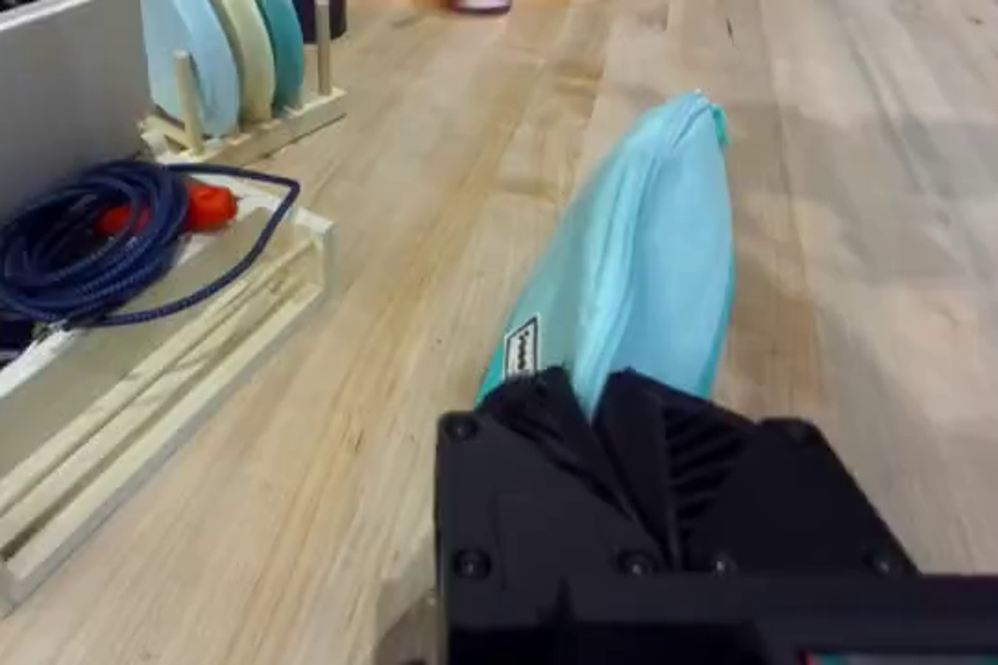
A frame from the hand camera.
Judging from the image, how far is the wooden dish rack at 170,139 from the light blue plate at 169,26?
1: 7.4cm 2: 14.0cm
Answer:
1
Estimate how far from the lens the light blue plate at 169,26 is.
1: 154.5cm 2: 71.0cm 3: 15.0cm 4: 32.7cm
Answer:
4
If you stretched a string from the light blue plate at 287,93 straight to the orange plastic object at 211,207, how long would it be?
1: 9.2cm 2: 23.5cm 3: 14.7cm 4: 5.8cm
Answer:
3
